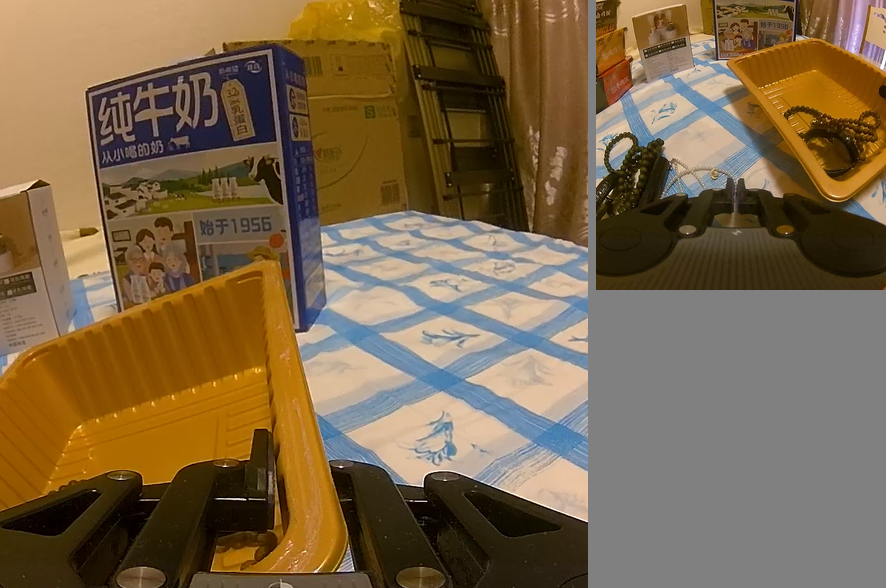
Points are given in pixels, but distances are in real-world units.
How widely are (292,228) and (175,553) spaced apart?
15.65 inches

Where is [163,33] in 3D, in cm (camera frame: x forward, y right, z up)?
(121.8, -37.2, 77.3)

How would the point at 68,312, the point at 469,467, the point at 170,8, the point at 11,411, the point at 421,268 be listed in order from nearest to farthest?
the point at 469,467, the point at 11,411, the point at 68,312, the point at 421,268, the point at 170,8

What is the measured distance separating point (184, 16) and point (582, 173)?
1.414 meters

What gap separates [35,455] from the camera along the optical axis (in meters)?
0.266

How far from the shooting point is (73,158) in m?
1.189

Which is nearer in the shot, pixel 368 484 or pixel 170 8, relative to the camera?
pixel 368 484

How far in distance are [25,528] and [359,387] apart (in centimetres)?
30.5

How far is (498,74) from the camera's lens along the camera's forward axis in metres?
1.624

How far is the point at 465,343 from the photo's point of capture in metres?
0.405

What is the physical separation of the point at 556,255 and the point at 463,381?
0.438 m

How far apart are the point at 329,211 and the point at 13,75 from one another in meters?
0.951

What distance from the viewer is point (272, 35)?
1.358 m

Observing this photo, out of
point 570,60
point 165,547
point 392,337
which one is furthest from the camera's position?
point 570,60

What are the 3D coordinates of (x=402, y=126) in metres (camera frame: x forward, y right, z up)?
(1.437, 0.347, 0.538)

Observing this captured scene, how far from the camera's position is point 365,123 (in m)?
0.966

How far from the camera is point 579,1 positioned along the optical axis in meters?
1.190

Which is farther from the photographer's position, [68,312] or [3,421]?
[68,312]

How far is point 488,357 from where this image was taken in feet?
1.220

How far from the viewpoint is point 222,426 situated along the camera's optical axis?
0.839ft

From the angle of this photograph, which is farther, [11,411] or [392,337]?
[392,337]

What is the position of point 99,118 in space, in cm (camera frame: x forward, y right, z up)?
(46.1, -20.7, 19.2)

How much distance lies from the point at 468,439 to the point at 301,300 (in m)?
0.233
